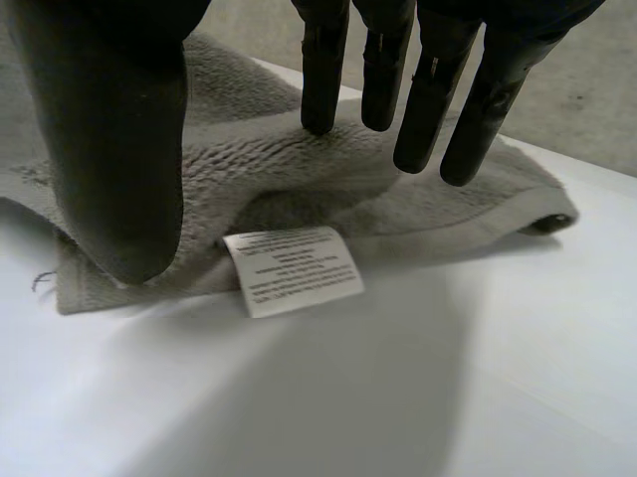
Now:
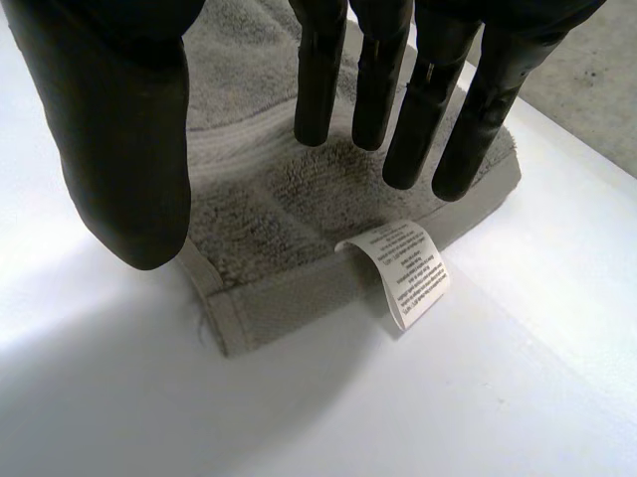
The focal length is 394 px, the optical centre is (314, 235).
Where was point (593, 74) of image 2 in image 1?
[579, 97]
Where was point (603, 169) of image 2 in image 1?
[634, 188]
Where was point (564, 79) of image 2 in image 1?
[551, 108]
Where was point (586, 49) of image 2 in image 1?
[563, 75]
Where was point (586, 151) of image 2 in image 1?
[605, 174]
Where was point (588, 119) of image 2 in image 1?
[592, 141]
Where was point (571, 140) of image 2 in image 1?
[584, 167]
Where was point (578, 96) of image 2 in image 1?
[572, 122]
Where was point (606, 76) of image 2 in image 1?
[594, 95]
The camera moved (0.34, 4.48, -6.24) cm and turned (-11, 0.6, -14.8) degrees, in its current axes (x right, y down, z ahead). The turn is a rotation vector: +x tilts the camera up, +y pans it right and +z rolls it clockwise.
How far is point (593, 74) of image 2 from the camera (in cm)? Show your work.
Same point in image 1: (579, 97)
Lens distortion: small
With the camera's turn undone = (579, 97) rotated by (11, -0.6, 14.8) degrees = (630, 87)
Parallax in x = 630 - 593 = 37 px
Pixels from centre = 630 - 314 = 316 px
Depth = (focal length × move right - pixels from centre × move ahead) / parallax = (394 × 0.34 - 316 × (-6.24)) / 37 = (133.96 - (-1971.84)) / 37 = 2105.8 / 37 = 56.9 cm
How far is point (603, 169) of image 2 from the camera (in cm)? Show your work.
Same point in image 1: (634, 188)
Lens distortion: small
With the camera's turn undone = (634, 188) rotated by (11, -0.6, 14.8) degrees = (645, 196)
Parallax in x = 645 - 603 = 42 px
Pixels from centre = 645 - 314 = 331 px
Depth = (focal length × move right - pixels from centre × move ahead) / parallax = (394 × 0.34 - 331 × (-6.24)) / 42 = (133.96 - (-2065.44)) / 42 = 2199.4 / 42 = 52.4 cm
